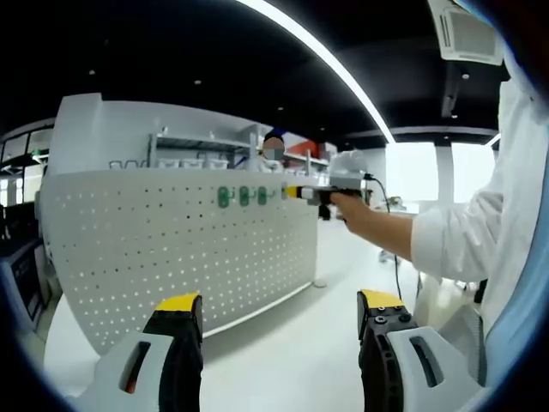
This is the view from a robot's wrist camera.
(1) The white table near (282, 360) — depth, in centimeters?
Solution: 27.2 centimeters
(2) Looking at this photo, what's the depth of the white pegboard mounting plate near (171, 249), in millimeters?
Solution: 288 millimeters
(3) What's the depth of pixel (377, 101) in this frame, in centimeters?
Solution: 290.3 centimeters
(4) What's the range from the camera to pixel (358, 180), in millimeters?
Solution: 310 millimeters
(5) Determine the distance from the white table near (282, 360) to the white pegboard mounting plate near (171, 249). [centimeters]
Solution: 30.6 centimeters
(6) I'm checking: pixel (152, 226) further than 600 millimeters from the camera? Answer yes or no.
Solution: no
